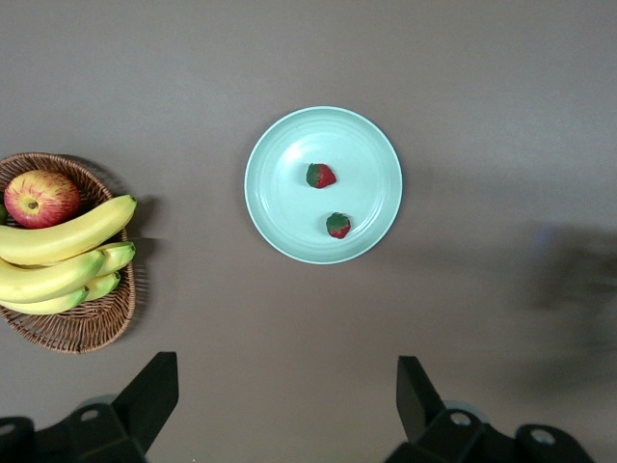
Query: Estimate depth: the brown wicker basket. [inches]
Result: ~21.2 in
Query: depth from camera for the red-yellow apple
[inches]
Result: ~17.1 in
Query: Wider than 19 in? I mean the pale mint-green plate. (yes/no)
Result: no
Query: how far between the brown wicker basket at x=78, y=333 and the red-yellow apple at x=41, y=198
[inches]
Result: ~8.4 in
